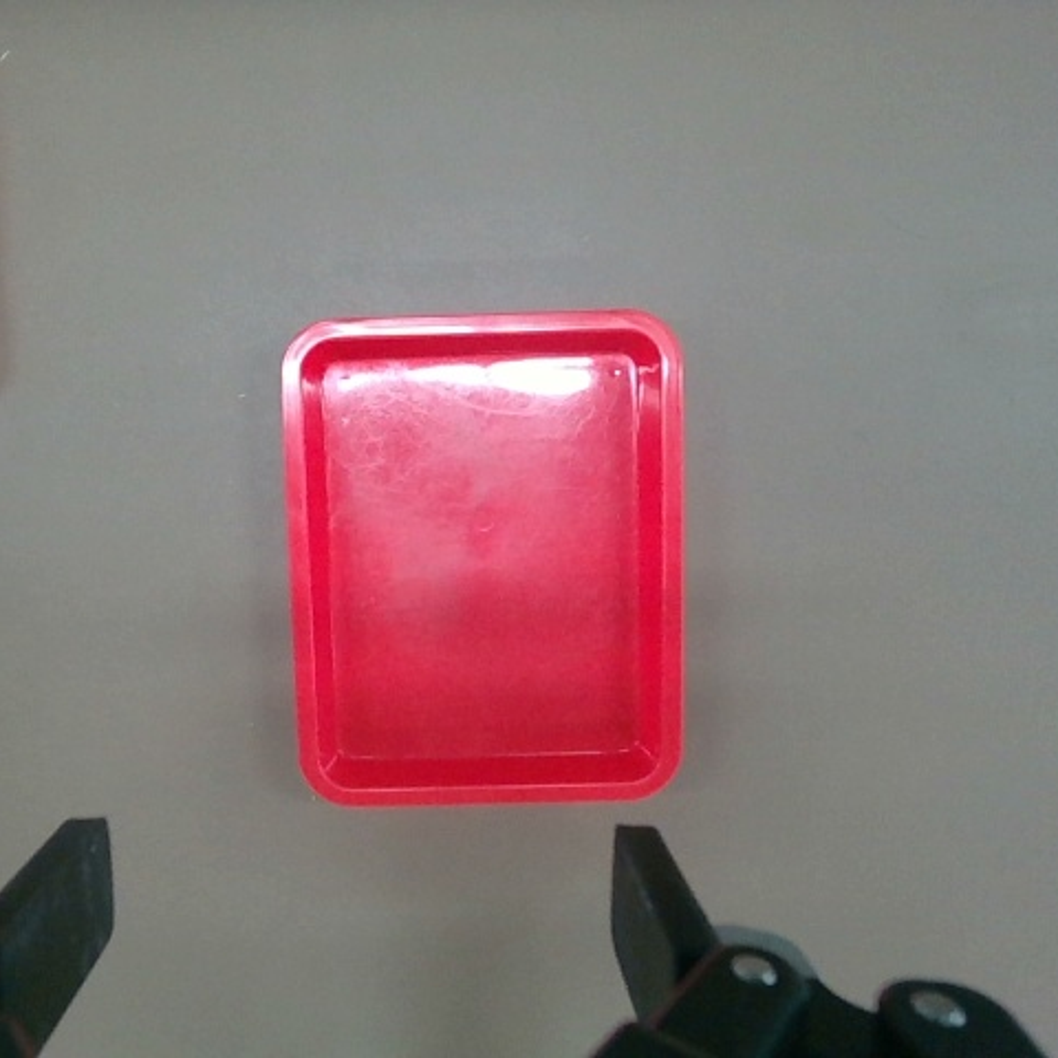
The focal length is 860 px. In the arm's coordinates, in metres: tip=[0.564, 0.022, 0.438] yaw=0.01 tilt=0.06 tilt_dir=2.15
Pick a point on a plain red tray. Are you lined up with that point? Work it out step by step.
Plain red tray: at (481, 463)
Spot straight below the gripper: (424, 574)
Offset right in the image ≈ 0.041 m
Offset up in the image ≈ 0.077 m
Image right, in the arm's axes = (cos(yaw), sin(yaw)) = (cos(0.01), sin(0.01)) = (1.000, 0.010)
Image up, in the arm's axes = (-sin(yaw), cos(yaw)) = (-0.010, 1.000)
Move = offset right * image right + offset up * image up = 0.041 * (1.000, 0.010) + 0.077 * (-0.010, 1.000) = (0.040, 0.077) m
Goal = tip + move = (0.564, 0.022) + (0.040, 0.077) = (0.604, 0.099) m
Length of the move = sqrt(0.040^2 + 0.077^2) = 0.087 m
Lined up (within 0.02 m)? 0.087 >= 0.02, so no
